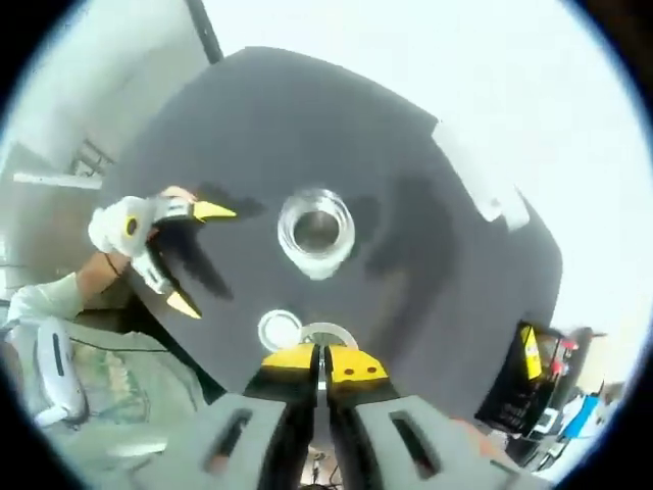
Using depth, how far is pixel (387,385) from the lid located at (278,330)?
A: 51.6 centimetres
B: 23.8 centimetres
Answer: B
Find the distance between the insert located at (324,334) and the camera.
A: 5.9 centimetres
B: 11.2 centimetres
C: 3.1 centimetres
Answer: B
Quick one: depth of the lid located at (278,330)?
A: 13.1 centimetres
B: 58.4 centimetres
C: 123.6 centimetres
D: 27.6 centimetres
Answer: D
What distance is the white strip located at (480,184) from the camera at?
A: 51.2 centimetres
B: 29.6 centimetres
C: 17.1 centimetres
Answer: B
